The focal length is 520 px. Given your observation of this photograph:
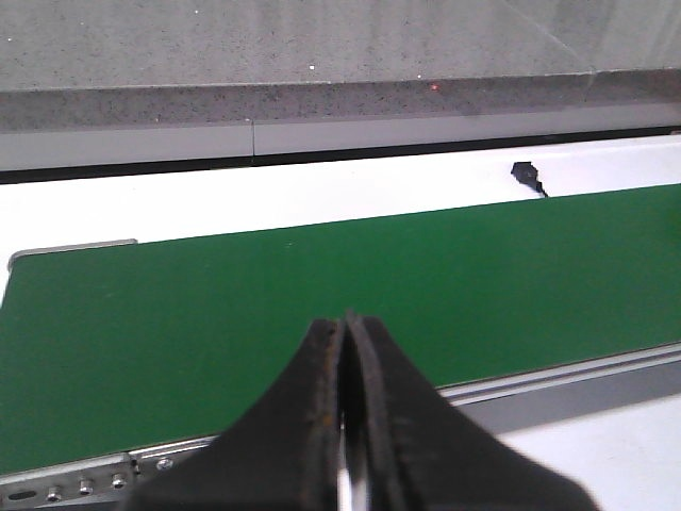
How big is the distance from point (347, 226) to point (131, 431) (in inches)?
8.00

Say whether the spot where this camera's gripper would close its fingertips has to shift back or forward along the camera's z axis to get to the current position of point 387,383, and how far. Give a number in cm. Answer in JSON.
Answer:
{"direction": "back", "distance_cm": 3.5}

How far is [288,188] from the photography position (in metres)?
0.543

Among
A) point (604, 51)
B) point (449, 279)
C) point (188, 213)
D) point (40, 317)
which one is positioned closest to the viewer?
point (40, 317)

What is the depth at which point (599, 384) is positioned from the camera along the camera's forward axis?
0.391 meters

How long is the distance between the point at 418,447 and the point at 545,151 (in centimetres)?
63.5

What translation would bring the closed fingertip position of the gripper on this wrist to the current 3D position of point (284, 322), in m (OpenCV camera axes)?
(-0.035, 0.022, 0.213)

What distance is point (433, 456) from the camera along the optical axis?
61 millimetres

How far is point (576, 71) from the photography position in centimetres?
59.2

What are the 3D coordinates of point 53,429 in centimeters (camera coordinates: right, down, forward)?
(-14.5, 9.9, 26.7)

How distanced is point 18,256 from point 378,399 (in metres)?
0.351

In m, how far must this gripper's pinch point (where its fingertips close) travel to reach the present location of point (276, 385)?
0.037

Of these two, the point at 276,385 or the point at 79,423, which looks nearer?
the point at 276,385

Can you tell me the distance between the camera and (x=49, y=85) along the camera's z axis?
18.46 inches

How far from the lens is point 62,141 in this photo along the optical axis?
50.6cm

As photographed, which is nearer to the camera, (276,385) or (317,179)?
(276,385)

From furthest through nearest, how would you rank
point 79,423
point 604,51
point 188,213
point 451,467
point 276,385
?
1. point 604,51
2. point 188,213
3. point 79,423
4. point 276,385
5. point 451,467

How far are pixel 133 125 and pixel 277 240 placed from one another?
8.83 inches

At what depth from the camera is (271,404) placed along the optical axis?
76 mm

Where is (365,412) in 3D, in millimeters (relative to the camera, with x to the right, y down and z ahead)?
(4, 27, 81)

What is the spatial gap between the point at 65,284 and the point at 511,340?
28.5 cm

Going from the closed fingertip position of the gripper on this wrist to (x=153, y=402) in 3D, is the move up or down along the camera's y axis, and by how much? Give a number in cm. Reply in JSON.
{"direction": "down", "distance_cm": 5.7}

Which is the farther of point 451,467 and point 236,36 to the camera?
point 236,36

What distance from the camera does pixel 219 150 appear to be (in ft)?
1.820

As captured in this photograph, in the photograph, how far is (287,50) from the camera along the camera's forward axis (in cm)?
57.1

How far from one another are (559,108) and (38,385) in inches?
21.73

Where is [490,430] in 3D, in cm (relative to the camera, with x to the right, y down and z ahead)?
(10.1, 13.3, 35.9)
